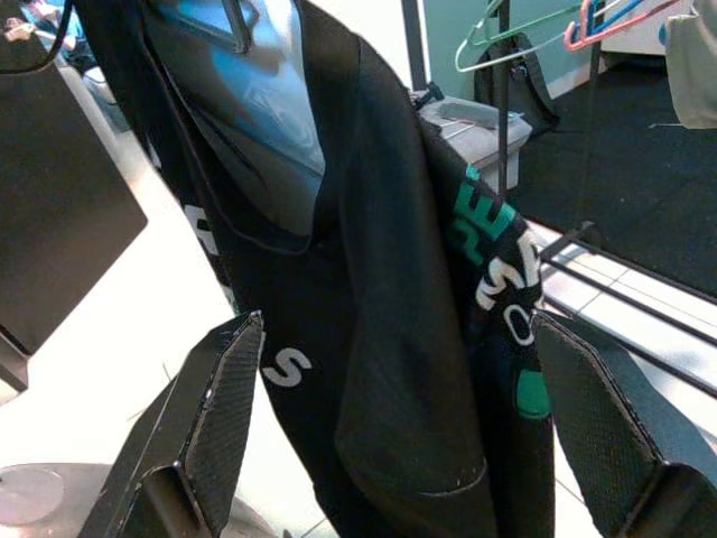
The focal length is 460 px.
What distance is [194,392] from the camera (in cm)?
7.9

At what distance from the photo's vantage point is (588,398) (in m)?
0.083

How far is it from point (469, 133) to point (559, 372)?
111.6 centimetres

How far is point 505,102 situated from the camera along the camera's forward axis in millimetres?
819

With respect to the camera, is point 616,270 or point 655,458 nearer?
point 655,458

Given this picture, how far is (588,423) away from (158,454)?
7.4cm

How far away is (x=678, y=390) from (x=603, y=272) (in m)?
0.318

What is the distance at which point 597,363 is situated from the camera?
84 mm

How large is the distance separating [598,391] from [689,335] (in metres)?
1.103

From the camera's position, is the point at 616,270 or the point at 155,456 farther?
the point at 616,270

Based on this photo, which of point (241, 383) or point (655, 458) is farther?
point (241, 383)

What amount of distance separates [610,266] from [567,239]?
0.161 m

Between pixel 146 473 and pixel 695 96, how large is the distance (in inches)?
26.09

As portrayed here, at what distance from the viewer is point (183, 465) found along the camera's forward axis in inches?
2.68

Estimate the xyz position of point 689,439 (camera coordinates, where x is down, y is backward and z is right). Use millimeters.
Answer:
(27, -69, 50)

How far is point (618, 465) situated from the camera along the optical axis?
2.88 inches

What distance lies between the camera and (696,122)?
1.819ft

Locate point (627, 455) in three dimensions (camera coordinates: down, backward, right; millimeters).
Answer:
(31, -71, 42)

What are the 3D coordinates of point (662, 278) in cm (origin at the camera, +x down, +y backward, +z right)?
(4.1, -105.9, 71.1)

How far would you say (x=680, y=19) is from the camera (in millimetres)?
484

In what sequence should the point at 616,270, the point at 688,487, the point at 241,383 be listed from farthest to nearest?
the point at 616,270 > the point at 241,383 > the point at 688,487

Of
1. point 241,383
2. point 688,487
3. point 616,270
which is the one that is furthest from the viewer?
point 616,270

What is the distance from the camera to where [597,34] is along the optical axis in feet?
1.831
